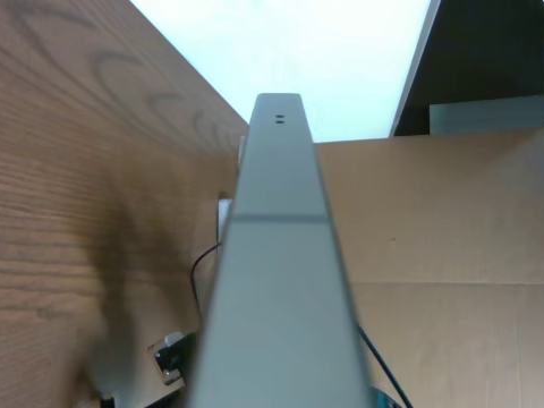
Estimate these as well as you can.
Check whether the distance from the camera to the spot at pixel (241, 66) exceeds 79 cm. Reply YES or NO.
NO

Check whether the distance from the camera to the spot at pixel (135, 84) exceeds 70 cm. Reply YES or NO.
NO

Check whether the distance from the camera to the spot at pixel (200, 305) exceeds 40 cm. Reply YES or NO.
YES

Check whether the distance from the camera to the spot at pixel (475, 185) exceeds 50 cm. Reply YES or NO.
YES

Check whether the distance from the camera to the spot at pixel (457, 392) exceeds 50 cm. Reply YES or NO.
YES

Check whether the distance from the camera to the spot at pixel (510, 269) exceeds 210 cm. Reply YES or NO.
NO

